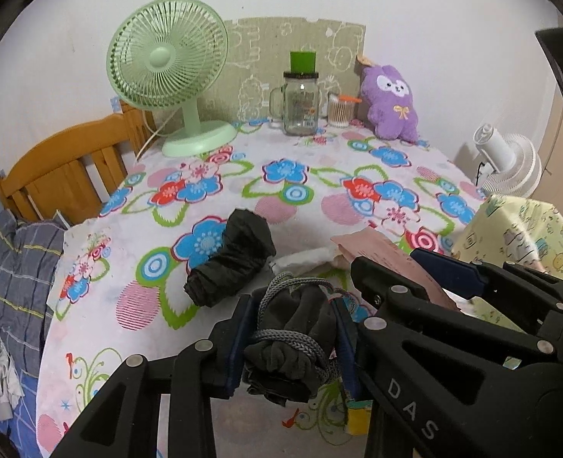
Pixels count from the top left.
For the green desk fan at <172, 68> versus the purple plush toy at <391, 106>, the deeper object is the purple plush toy.
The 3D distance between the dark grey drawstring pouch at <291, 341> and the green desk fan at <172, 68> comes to 39cm.
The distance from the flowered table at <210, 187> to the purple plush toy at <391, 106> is 43cm.
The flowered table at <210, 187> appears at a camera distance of 34cm.
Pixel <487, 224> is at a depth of 16cm.
